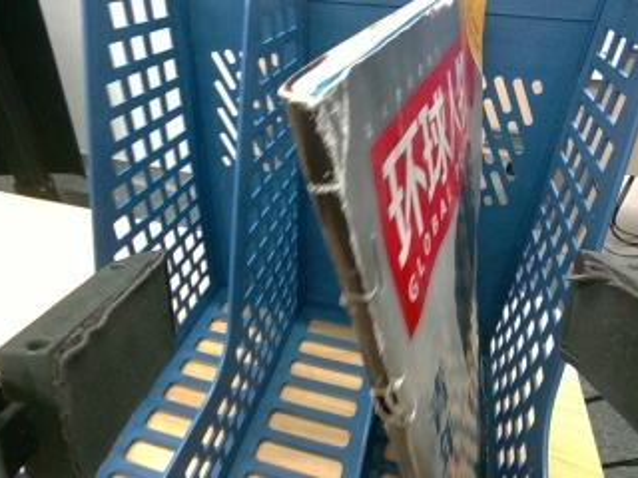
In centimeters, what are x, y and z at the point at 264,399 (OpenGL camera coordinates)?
(-4.0, -11.8, -31.8)

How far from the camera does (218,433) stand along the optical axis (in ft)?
0.82

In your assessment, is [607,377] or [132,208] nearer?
[607,377]

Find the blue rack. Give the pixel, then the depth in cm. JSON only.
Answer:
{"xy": [208, 170], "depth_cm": 33.7}

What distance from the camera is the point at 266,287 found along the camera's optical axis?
11.09 inches

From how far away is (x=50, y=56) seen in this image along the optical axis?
4.334ft

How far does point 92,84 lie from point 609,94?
25.1 centimetres

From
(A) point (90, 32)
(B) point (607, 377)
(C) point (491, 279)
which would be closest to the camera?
(B) point (607, 377)

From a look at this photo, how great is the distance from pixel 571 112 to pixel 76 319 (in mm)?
265

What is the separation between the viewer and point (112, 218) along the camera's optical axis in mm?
250

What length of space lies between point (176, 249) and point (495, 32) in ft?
0.84

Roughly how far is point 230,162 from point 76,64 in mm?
1589

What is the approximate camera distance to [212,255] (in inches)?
14.94

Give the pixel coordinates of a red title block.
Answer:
(413, 218)

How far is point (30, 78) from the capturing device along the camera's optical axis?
136.7 centimetres

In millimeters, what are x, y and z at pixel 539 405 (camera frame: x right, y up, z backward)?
(111, -83, -213)

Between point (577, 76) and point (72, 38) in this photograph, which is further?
point (72, 38)

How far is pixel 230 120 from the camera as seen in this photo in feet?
1.03

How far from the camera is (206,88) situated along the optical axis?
1.001 ft
